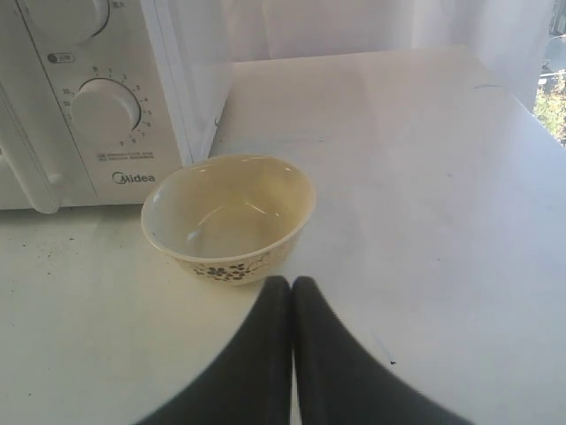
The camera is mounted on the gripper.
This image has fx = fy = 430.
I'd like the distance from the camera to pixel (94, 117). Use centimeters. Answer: 33 cm
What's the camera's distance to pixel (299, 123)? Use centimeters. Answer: 53 cm
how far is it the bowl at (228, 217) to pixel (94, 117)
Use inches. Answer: 5 in
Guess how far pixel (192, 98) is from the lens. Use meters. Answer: 0.41 m
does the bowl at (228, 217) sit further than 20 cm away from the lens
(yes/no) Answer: Yes
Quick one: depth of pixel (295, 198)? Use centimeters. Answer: 35 cm
